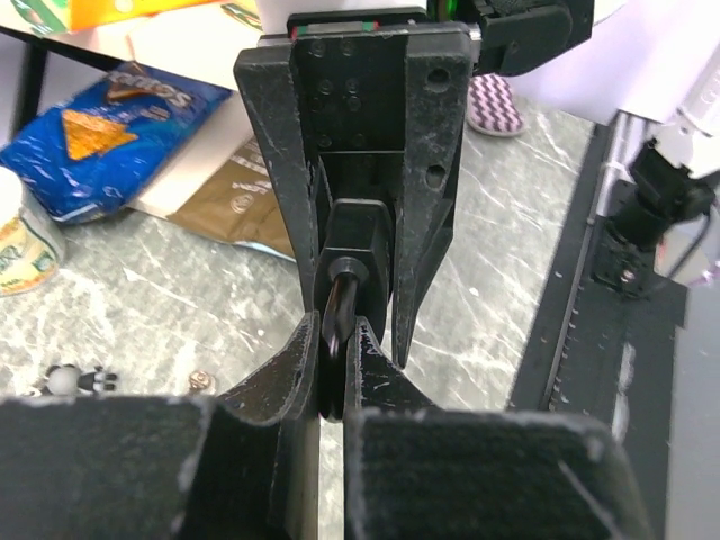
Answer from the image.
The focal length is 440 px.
**Question:** What distance separates point [39, 168] from the camera? (Unit: m)
**Answer:** 0.488

**Question:** Is point [259, 396] further back in the scene than point [636, 170]? Yes or no?
**Answer:** no

**Question:** I need to know which of point [528, 107] and point [169, 313] is farther from the camera.
**Answer:** point [528, 107]

**Question:** In terms of distance from the camera, does point [524, 30] exceed point [690, 99]? Yes or no?
**Answer:** no

**Question:** If you stretched a string from point [690, 99] straight to point [259, 396], how long would it be? (Unit: m)
**Answer:** 0.523

**Question:** Determine the distance from point [528, 107] to point [39, 168]. (Unit: m)
**Answer:** 0.703

